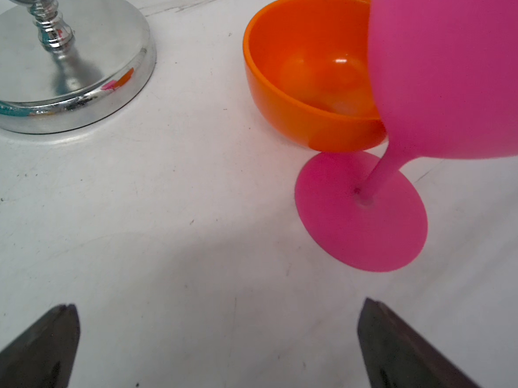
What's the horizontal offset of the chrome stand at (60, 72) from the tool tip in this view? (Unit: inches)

Roughly 4.5 inches to the left.

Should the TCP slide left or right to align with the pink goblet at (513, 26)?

It's right for the pink goblet at (513, 26).

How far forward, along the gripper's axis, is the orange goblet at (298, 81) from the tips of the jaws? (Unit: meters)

I'd say 0.155 meters.

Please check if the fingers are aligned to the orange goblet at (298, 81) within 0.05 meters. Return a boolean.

False

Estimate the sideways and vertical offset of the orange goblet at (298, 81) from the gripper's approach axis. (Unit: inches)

Go 2.3 inches to the right and 1.4 inches up.

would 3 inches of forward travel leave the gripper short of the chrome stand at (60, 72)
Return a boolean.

True

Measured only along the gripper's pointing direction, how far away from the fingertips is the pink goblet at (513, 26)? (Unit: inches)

0.3 inches ahead.

